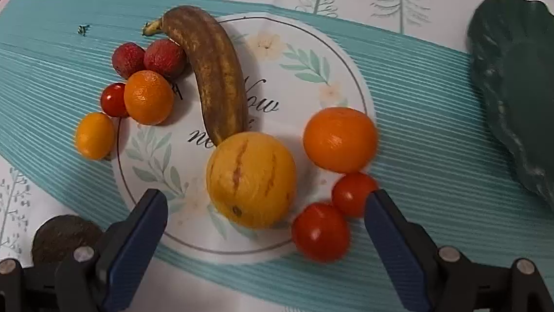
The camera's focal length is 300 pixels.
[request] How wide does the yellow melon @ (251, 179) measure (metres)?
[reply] Something like 0.049 metres.
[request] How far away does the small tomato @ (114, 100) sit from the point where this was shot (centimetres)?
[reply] It's roughly 20.9 centimetres from the lens.
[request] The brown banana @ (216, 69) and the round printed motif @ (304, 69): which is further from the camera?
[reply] The round printed motif, it's more distant.
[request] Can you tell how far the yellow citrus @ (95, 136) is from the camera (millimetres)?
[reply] Approximately 192 millimetres.
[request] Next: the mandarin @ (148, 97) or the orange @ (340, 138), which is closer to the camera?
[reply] The orange, by the look of it.
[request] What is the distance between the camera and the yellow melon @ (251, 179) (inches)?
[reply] Somewhere near 5.6 inches.
